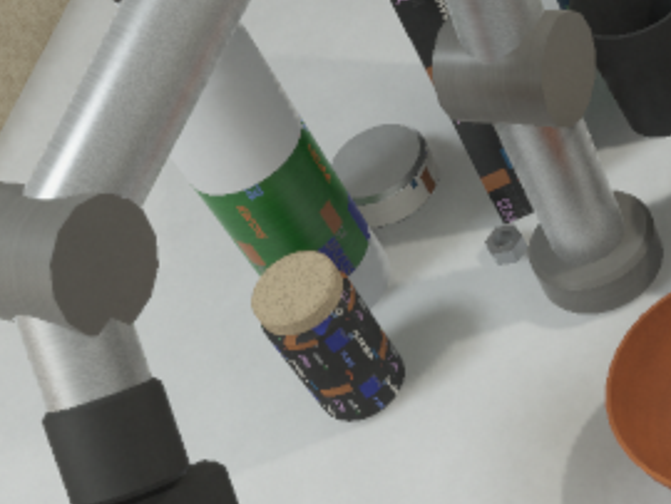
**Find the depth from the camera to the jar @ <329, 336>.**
86.7 cm

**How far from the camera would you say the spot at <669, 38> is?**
91.0 cm

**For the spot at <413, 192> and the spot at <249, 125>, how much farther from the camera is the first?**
16.0 cm

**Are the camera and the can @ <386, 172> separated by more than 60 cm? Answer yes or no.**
Yes

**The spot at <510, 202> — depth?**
98.1 cm

